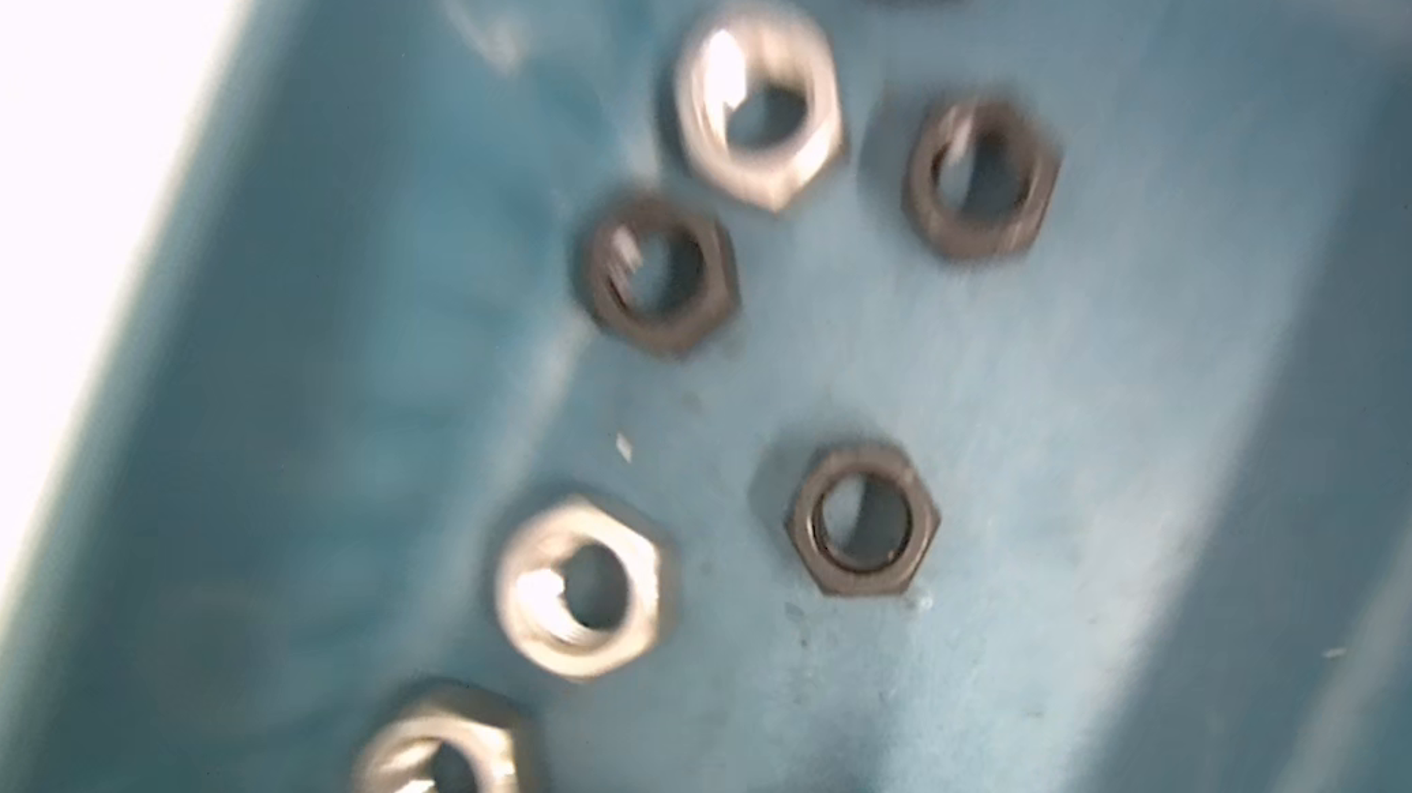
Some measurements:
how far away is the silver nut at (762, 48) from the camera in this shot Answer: Roughly 13.5 cm.
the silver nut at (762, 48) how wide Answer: Roughly 2.4 cm.
